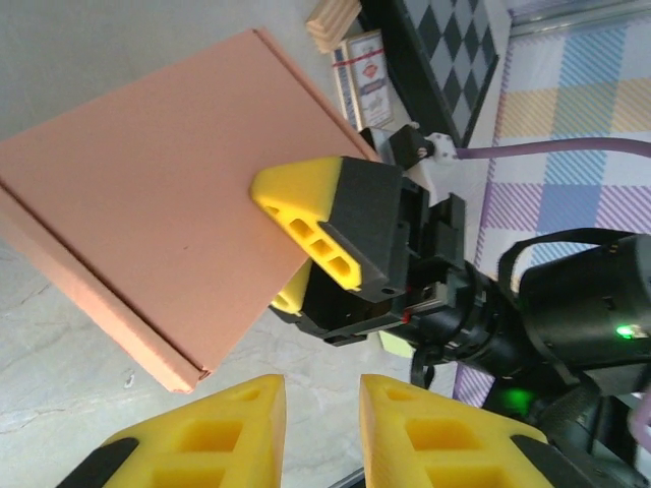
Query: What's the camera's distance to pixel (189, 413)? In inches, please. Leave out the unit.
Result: 3
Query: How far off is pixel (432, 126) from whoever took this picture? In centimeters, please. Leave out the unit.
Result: 47
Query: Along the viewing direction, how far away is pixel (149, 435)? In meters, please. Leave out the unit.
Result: 0.06
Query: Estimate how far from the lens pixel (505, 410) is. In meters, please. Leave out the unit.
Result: 0.23
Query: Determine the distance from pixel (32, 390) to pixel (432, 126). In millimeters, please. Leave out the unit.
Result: 448
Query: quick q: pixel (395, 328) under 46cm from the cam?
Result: yes
